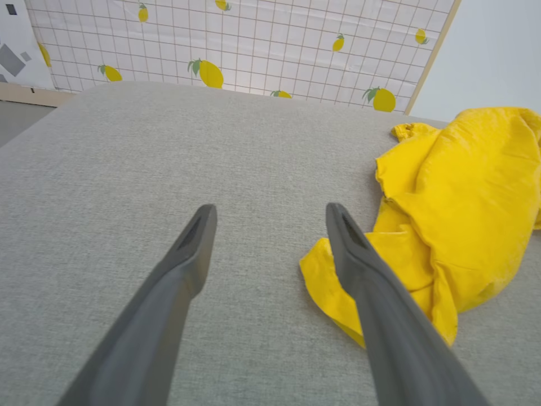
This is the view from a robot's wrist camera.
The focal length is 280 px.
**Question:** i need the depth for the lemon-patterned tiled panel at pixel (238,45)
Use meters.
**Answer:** Depth: 0.814 meters.

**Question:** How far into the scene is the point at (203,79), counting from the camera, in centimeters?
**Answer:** Somewhere near 87.8 centimeters.

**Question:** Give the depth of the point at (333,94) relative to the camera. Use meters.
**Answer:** About 0.914 meters from the camera.

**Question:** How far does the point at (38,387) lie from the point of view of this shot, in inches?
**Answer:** I'd say 5.3 inches.

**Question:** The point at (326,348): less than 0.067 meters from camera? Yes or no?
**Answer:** No.

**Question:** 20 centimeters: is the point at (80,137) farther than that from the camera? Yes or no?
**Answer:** Yes.

